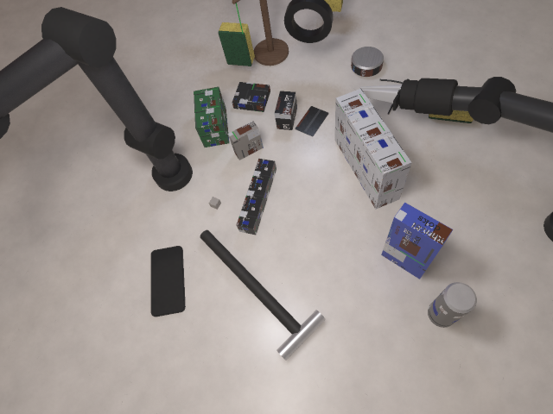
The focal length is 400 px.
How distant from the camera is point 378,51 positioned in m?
1.080

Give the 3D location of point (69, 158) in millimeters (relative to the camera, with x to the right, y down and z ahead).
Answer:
(-548, -129, 1076)

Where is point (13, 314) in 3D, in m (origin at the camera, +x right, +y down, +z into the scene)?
(-0.577, 0.236, 0.893)

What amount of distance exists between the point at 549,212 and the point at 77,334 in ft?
3.409

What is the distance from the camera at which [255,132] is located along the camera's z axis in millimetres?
955

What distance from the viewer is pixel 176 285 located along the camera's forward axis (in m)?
0.872

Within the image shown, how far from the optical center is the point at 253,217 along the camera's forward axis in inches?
35.08

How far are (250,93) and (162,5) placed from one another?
20.95 inches

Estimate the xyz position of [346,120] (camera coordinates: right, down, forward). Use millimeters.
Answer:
(149, -186, 864)

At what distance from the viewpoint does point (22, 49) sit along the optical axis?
1.303m

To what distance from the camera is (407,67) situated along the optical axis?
108.8 cm

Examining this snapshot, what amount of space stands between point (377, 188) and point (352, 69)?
0.420 meters

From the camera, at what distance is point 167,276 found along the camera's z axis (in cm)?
88.3

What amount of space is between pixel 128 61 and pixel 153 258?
0.660 meters

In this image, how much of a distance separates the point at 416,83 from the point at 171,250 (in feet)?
2.107

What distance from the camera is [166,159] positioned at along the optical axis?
2.996ft

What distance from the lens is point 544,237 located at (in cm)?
83.5
